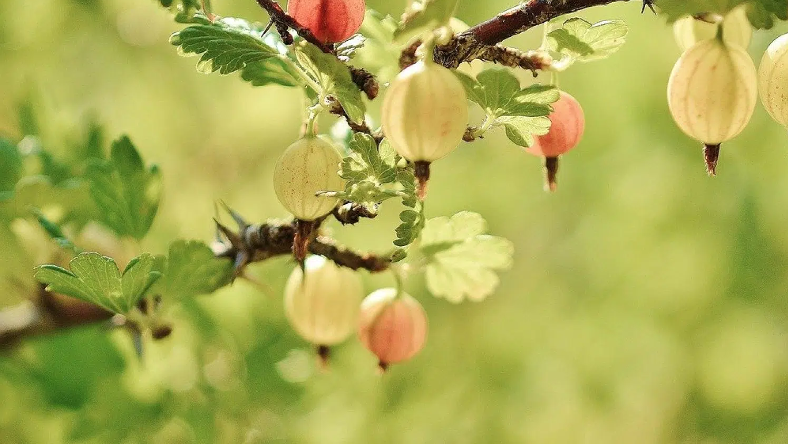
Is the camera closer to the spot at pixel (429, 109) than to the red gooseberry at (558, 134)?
Yes.

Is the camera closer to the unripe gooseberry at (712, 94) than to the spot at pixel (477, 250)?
Yes.

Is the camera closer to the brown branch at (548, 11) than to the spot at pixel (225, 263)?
Yes.

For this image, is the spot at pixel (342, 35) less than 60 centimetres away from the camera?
Yes.

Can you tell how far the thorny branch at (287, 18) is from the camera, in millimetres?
About 220 millimetres.

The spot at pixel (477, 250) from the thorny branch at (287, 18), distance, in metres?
About 0.09 metres.

